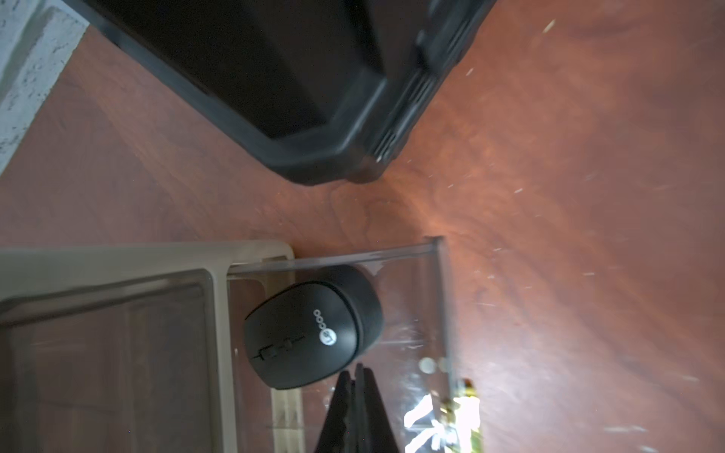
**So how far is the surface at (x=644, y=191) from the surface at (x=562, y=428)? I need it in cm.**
~14.8 cm

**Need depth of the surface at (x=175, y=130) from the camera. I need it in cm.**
~23.4 cm

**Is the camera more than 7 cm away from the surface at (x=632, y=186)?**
yes

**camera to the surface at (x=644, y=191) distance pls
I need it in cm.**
~15.2 cm

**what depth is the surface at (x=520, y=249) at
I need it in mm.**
~169 mm

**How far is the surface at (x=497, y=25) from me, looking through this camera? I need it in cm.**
~17.0 cm

